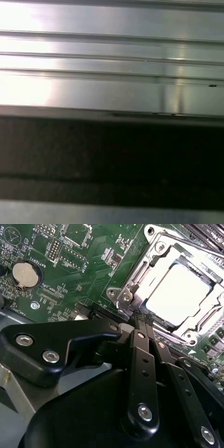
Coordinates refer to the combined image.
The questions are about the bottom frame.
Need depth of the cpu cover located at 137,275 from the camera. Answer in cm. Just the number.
14.5
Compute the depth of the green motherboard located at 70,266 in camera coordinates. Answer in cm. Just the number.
15.1
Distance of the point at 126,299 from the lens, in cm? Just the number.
15.6
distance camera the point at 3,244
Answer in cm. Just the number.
14.6
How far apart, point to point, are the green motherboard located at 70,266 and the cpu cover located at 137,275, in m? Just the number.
0.054
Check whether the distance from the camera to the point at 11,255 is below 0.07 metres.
No
